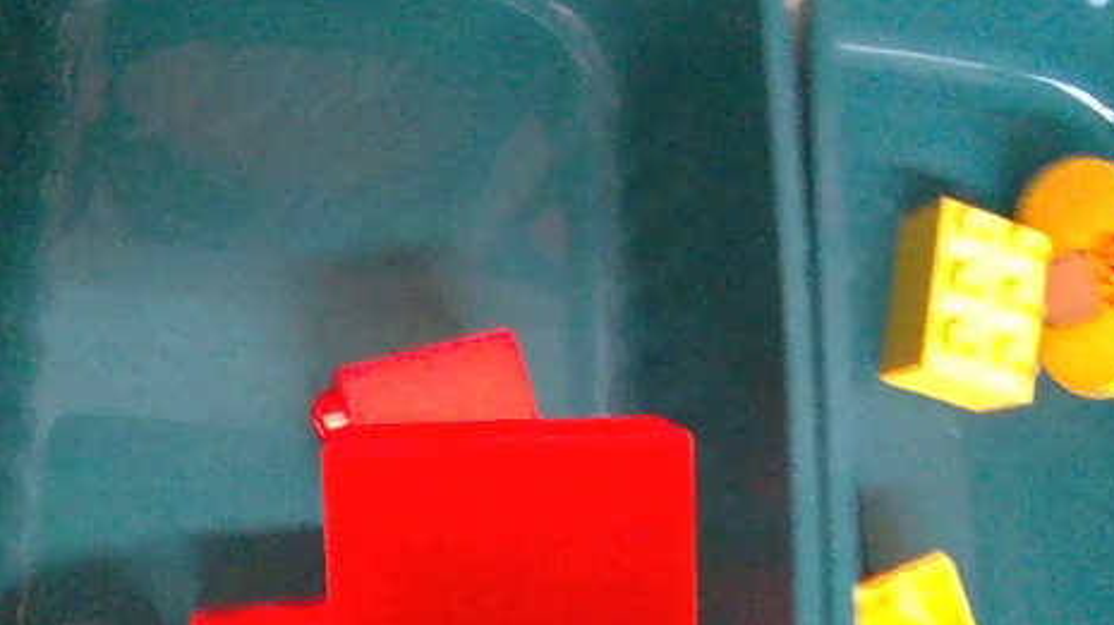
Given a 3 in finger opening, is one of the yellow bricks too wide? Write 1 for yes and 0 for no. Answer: 0
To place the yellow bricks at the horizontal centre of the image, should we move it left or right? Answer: left
